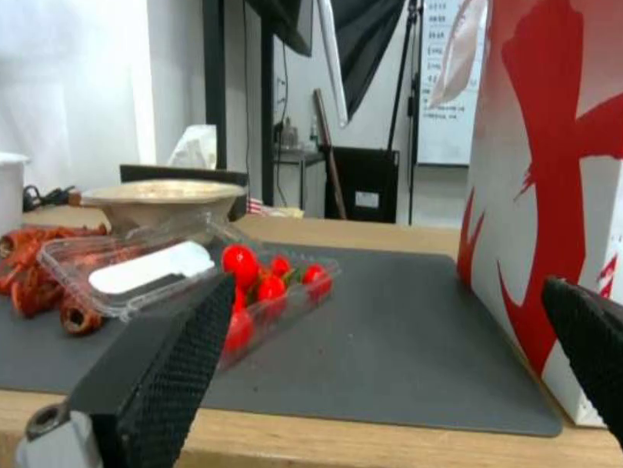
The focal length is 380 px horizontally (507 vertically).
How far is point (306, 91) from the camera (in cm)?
275.3
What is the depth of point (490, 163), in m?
0.37
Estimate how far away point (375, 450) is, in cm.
21.9
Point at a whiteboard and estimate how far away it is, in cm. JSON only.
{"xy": [445, 125], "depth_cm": 250.2}
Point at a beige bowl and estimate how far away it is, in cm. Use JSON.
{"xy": [130, 205], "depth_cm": 46.9}
